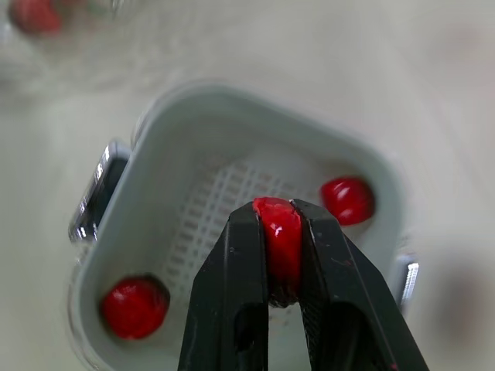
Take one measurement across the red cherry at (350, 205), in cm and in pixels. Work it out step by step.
True size ≈ 2.6 cm
Edge pixels: (341, 177), (356, 222)
Size in pixels = sqrt((356 - 341)^2 + (222 - 177)^2) = 47 px
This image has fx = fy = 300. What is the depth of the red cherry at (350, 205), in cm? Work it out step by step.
Distance from the camera = focal length * true size / size in pixels = 300 * 2.6 / 47 = 16.6 cm
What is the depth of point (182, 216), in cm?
19.5
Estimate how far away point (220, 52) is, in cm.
22.8
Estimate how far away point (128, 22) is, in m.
0.218
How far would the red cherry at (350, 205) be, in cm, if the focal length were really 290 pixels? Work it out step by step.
Distance from the camera = focal length * true size / size in pixels = 290 * 2.6 / 47 = 16.0 cm
